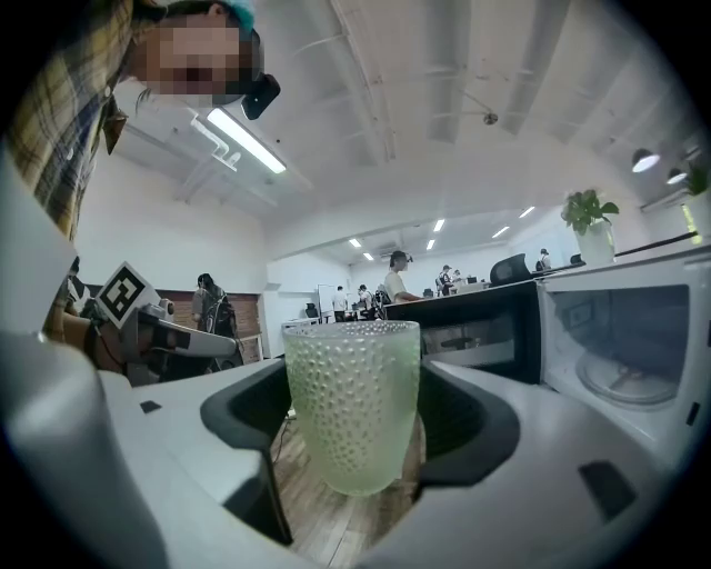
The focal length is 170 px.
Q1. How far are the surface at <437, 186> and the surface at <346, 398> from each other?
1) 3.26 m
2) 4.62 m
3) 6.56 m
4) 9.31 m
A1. 1

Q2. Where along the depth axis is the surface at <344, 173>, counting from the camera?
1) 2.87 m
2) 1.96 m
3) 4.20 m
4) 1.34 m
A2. 1

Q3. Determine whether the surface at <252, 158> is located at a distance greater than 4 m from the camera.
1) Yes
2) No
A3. 2

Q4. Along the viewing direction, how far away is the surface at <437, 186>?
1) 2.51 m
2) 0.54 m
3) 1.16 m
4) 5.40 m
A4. 1

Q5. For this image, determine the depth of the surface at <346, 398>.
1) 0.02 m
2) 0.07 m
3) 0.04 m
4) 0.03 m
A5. 2

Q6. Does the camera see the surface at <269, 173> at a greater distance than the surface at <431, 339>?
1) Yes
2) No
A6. 1

